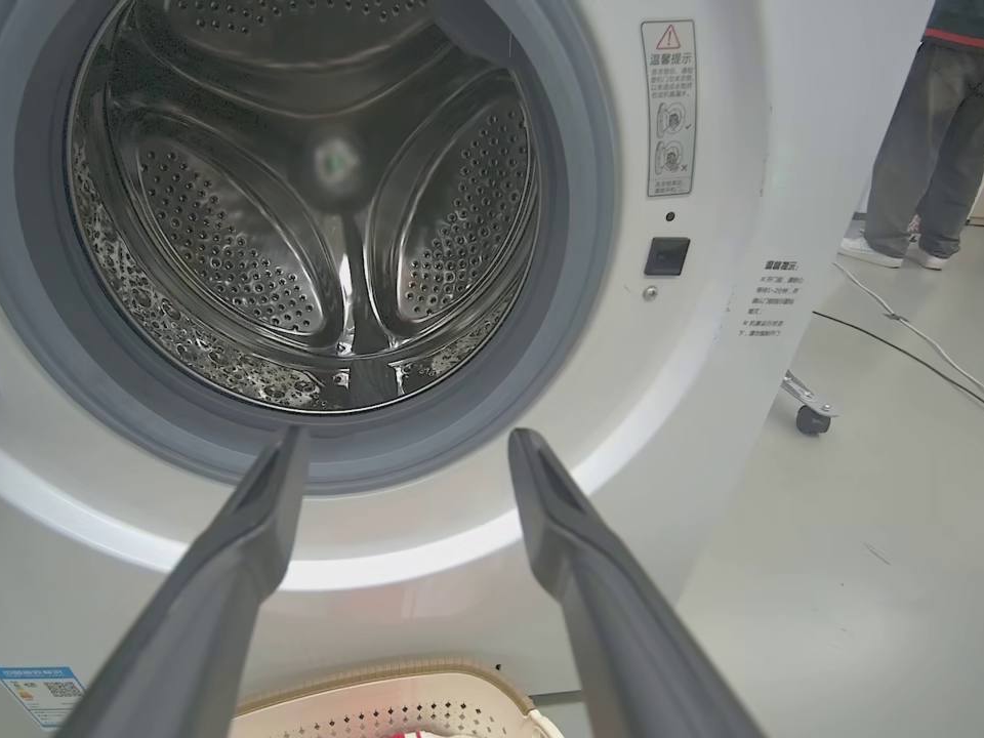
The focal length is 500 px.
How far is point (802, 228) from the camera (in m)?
0.252
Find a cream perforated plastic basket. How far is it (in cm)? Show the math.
Position in the image: (442, 698)
Endpoints: (252, 698), (529, 698)
Apparent span = 529 − 252 = 277 px
Actual span ≈ 20.2 cm
Depth = focal length × actual span / apparent span = 500 × 20.2 / 277 = 36.5 cm
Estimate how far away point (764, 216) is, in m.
0.246
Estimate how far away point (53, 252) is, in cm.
26.0
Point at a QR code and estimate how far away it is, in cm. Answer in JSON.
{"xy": [59, 688], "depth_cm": 37.9}
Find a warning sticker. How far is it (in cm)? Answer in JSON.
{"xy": [669, 37], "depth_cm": 21.6}
